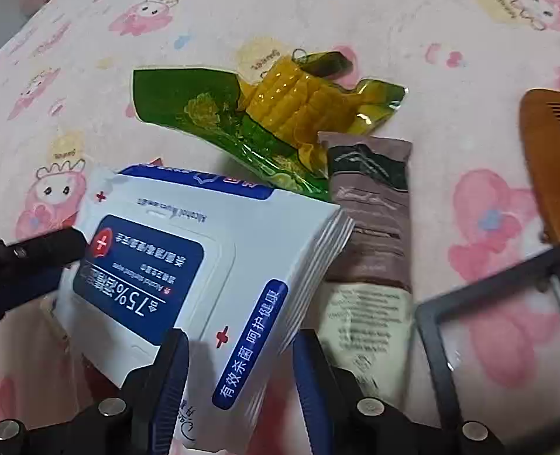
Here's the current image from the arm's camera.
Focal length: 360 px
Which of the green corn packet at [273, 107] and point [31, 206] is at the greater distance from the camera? Point [31, 206], by depth.
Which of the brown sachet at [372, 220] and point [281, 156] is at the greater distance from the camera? Point [281, 156], by depth.
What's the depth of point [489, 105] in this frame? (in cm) About 16.1 cm.
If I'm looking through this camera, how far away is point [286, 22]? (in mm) Roughly 240 mm.
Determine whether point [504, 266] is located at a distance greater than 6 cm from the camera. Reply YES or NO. YES
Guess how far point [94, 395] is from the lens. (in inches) It's roughly 6.0 in from the lens.
